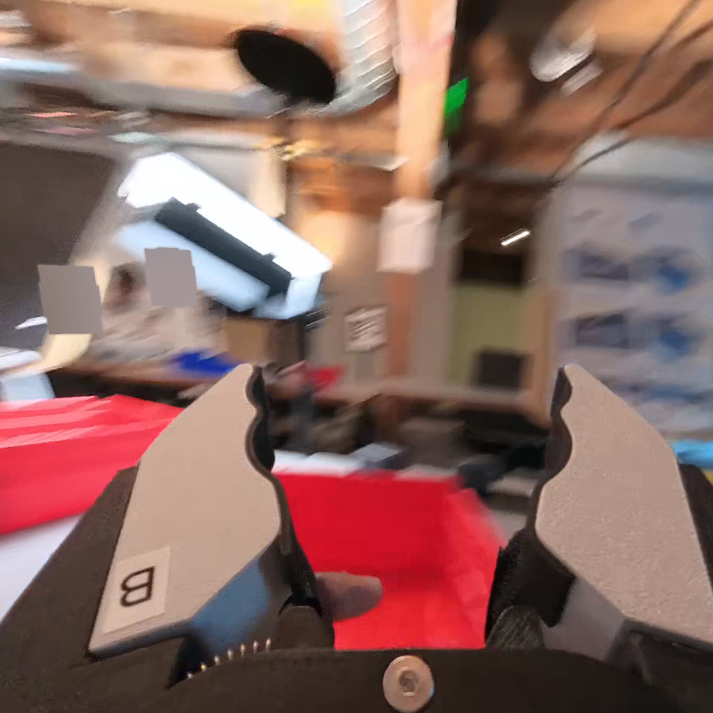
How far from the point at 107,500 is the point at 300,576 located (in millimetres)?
38

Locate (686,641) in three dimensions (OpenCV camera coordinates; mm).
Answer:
(44, 38, 48)

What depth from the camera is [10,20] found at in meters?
4.135

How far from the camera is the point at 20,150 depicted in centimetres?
96.6

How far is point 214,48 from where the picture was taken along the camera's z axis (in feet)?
11.742

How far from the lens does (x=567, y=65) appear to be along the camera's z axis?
9.615 feet

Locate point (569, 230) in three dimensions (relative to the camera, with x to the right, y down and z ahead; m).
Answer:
(0.380, -0.218, 0.722)

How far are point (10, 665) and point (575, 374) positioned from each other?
12.1 cm

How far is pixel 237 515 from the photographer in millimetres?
77

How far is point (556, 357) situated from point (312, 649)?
2.304ft

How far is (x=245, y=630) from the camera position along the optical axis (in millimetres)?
66

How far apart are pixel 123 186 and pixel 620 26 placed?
3366 mm

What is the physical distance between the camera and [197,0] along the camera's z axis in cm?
317.6

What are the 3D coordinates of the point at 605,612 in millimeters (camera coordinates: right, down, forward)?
(36, 37, 54)

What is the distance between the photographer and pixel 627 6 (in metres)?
2.719

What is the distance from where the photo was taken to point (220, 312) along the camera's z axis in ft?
6.962

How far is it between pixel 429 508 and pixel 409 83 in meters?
3.229

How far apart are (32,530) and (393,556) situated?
399 mm
